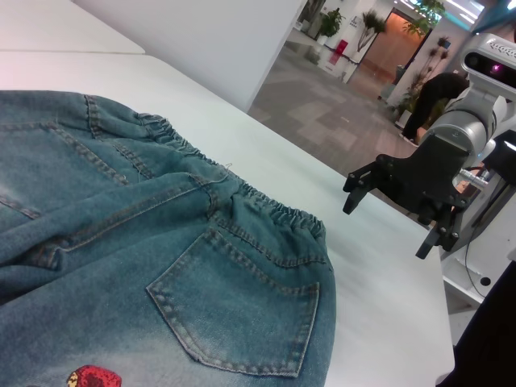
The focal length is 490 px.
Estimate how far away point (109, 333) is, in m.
0.269
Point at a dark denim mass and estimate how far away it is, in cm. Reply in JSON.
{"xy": [153, 272], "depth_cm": 32.5}
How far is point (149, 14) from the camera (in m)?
0.872
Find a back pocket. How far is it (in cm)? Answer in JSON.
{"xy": [239, 322], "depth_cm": 33.8}
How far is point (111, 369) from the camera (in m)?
0.252
